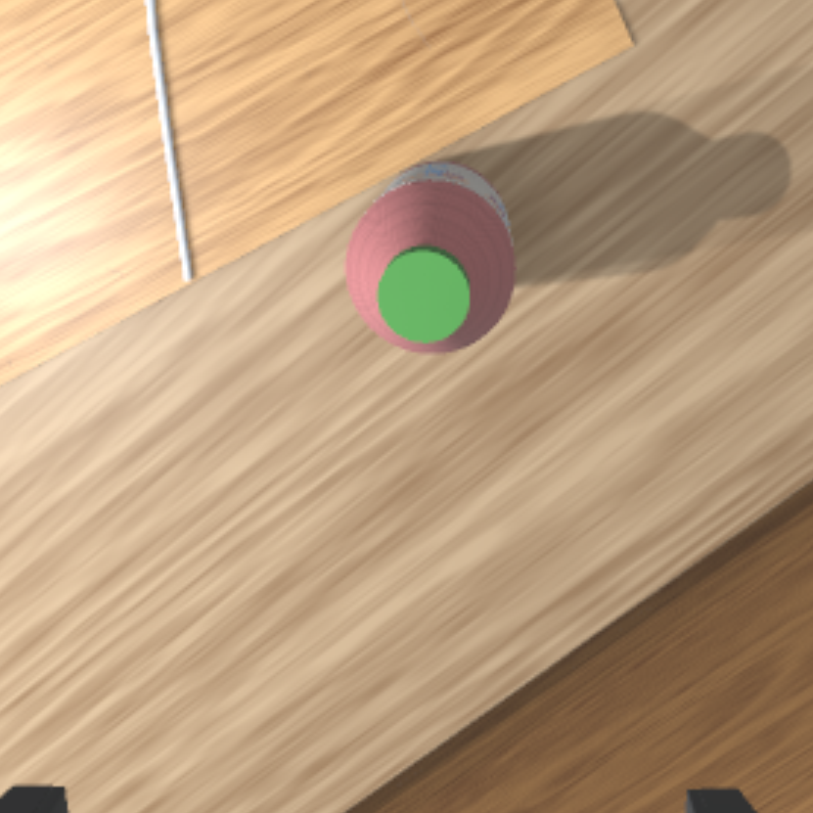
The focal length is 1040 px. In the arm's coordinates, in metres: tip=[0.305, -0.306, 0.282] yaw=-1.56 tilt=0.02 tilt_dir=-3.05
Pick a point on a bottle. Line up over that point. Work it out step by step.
Bottle: at (432, 277)
Where the gripper would land: (450, 304)
Gap right in the picture ≈ -0.006 m
Gap up in the picture ≈ 0.009 m
Picture right, in the arm's axes = (cos(yaw), sin(yaw)) = (cos(-1.56), sin(-1.56)) = (0.011, -1.000)
Picture up, in the arm's axes = (-sin(yaw), cos(yaw)) = (1.000, 0.011)
Move = gap right * picture right + gap up * picture up = -0.006 * (0.011, -1.000) + 0.009 * (1.000, 0.011) = (0.009, 0.006) m
New position = tip + move = (0.305, -0.306) + (0.009, 0.006) = (0.314, -0.300) m
Distance to move = sqrt(0.009^2 + 0.006^2) = 0.011 m
Lined up before the move (within 0.02 m)? 0.011 < 0.02, so yes
